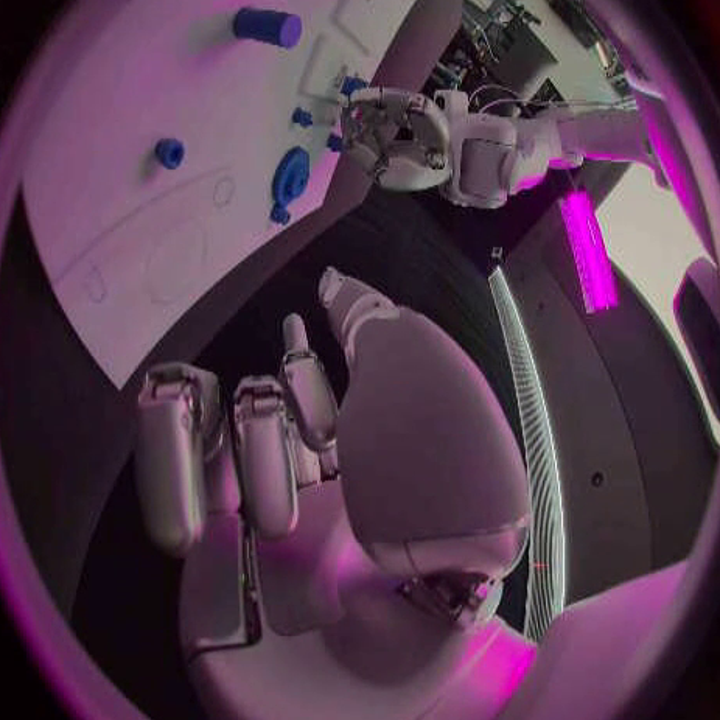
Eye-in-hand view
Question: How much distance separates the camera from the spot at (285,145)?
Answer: Maybe 0.6 feet.

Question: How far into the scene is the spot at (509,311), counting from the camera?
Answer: Its depth is about 6.1 feet.

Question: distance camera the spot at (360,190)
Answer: I'd estimate 1.9 feet.

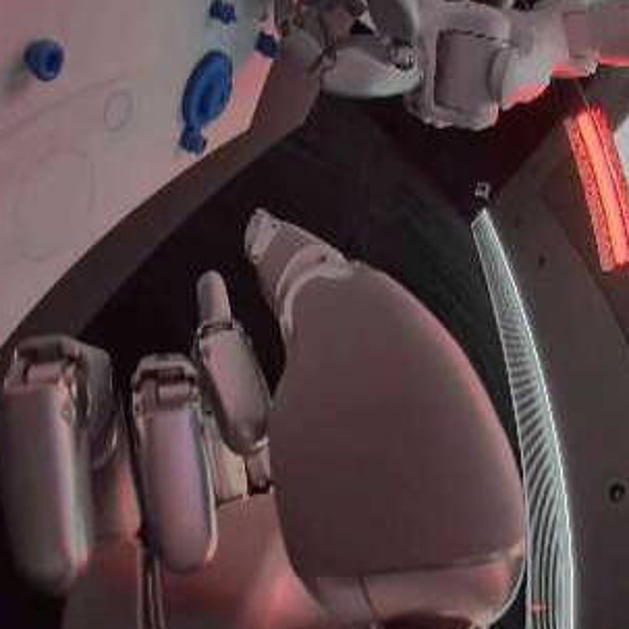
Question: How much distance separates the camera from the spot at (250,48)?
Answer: Maybe 0.8 feet.

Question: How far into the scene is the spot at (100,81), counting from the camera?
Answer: Its depth is about 0.4 feet.

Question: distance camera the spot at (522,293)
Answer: I'd estimate 5.8 feet.

